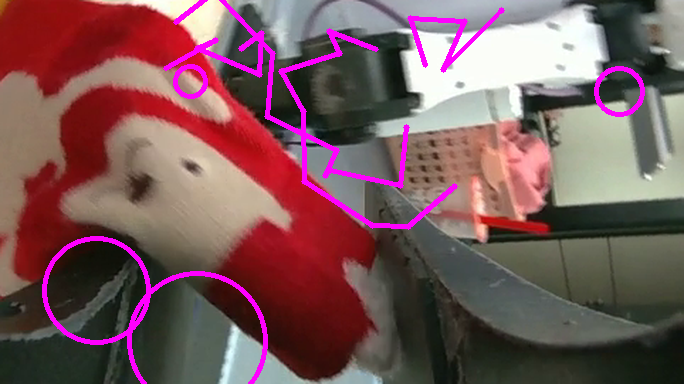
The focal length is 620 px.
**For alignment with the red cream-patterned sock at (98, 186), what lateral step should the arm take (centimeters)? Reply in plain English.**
Something like 3.0 cm to the left.

